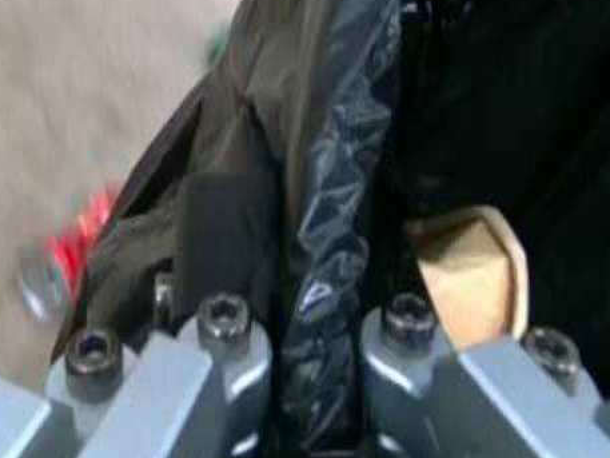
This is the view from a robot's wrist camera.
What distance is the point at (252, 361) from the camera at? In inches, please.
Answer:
From the lens, the point at (252, 361) is about 3.8 inches away.
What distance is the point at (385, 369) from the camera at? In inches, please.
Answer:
From the lens, the point at (385, 369) is about 3.9 inches away.
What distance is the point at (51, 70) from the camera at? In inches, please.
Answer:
From the lens, the point at (51, 70) is about 25.1 inches away.
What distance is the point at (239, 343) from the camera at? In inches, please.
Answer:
From the lens, the point at (239, 343) is about 3.8 inches away.
